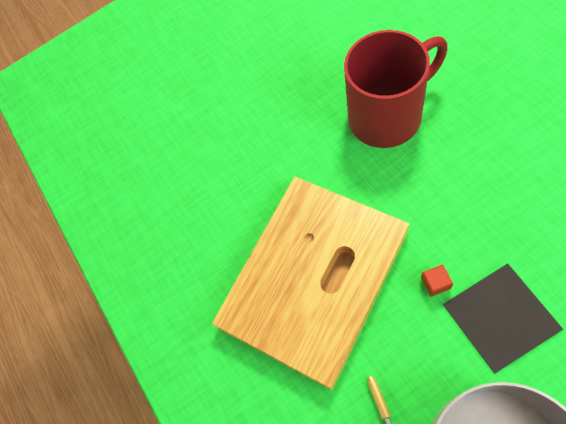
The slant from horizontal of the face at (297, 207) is 0 degrees.
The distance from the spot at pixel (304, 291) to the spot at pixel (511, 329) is 18.4 cm.
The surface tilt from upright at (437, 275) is 90 degrees.
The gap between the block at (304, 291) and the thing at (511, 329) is 5.6 cm.
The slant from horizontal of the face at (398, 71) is 90 degrees.
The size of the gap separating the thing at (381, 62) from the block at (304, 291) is 7.3 cm.
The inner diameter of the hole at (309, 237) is 0.9 cm.
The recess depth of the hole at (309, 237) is 0.4 cm.
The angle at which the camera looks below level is 65 degrees.
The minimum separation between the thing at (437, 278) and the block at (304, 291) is 2.8 cm.
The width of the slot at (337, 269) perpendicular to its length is 2.0 cm.
